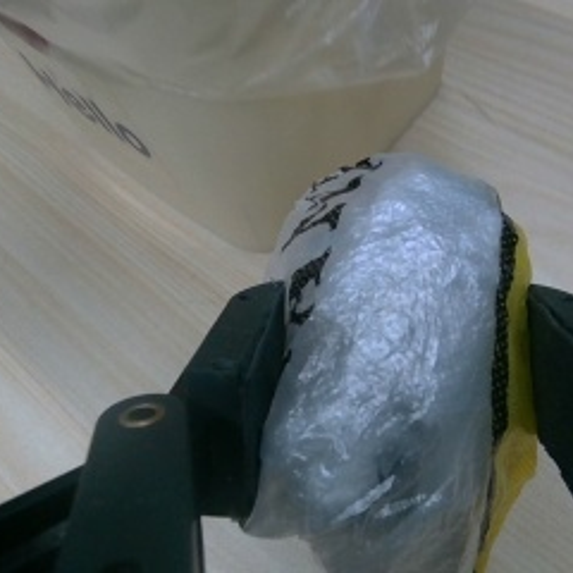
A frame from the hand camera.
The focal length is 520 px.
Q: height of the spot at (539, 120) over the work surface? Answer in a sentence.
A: It's 0 centimeters up.
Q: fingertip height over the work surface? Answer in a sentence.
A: I'd estimate 8 centimeters.
